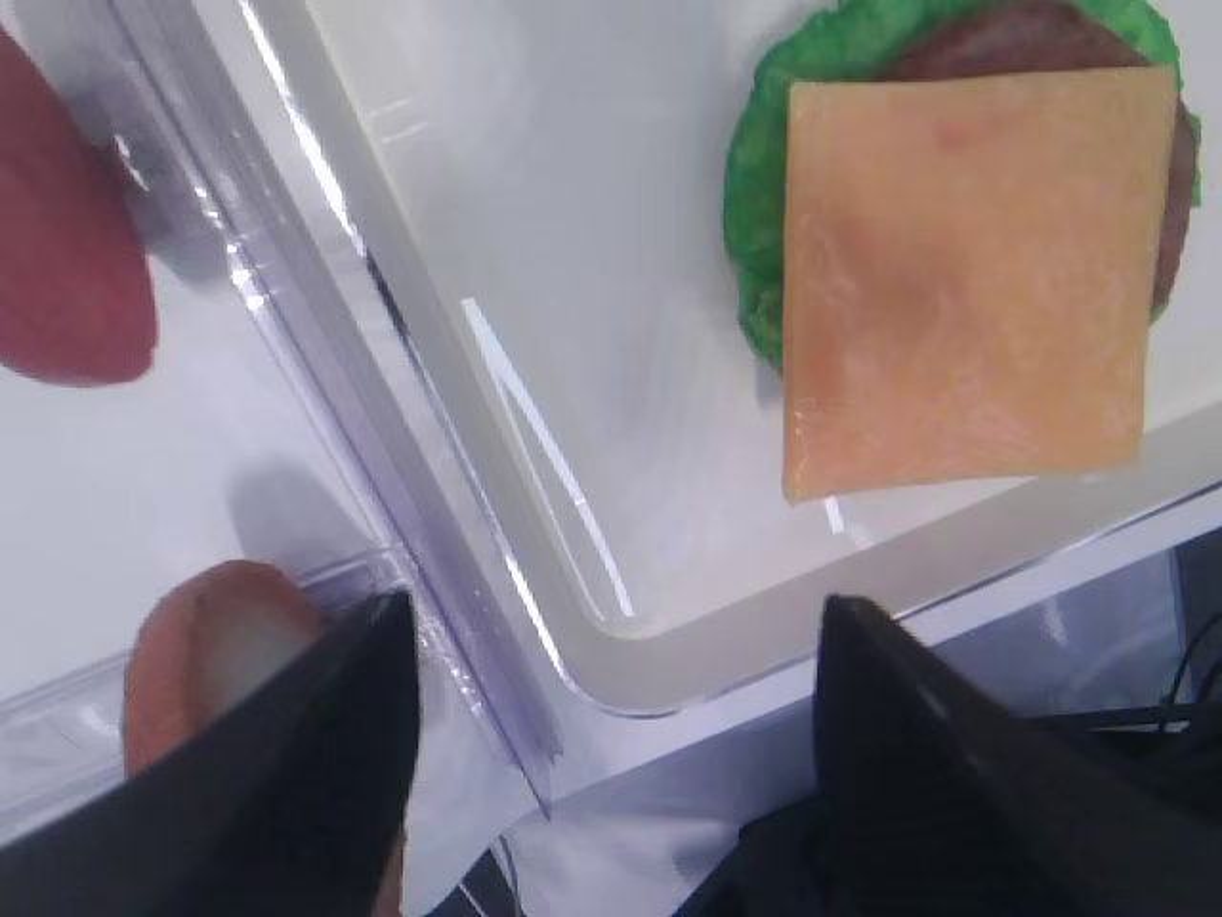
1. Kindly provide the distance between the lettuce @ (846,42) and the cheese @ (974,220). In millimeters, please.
About 49 millimeters apart.
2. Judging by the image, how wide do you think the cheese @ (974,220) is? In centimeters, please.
7.9 centimeters, roughly.
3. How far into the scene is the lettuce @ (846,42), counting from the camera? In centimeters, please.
Depth: 20.8 centimeters.
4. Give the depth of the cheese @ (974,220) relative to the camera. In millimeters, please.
Close to 198 millimeters.
